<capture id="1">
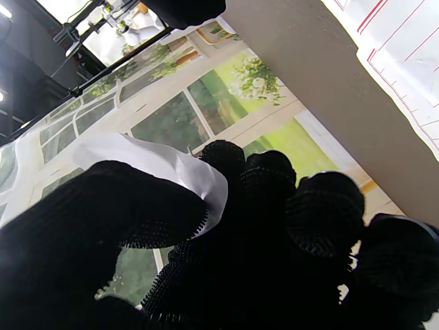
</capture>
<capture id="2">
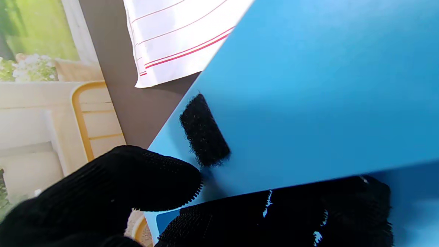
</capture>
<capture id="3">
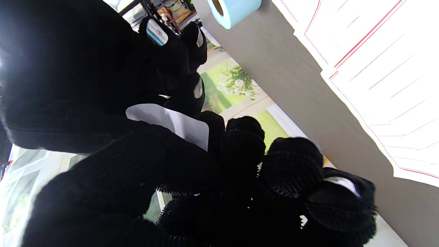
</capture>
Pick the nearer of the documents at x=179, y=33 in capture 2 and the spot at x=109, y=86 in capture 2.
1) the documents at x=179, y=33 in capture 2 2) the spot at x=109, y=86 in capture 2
1)
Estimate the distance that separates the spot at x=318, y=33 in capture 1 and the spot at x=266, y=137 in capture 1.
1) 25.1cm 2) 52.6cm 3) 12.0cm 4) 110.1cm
1)
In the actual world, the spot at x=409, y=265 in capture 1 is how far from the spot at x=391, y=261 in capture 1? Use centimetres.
0.4cm
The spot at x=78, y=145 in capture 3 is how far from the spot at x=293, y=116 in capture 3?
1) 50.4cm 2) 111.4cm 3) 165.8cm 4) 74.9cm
1)
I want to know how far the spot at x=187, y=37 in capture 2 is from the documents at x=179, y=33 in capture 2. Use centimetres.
0.8cm
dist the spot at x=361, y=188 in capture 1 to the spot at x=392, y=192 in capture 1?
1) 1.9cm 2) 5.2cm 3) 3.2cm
2)
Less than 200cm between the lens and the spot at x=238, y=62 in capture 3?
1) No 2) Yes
2)
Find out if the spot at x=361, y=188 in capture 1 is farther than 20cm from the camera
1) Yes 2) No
1)
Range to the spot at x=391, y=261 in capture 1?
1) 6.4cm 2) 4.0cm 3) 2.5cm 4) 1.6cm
1)
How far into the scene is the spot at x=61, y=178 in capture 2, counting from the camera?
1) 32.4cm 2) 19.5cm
1)
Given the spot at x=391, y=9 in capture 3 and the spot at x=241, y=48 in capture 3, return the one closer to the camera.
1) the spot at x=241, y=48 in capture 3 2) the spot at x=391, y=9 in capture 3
2)
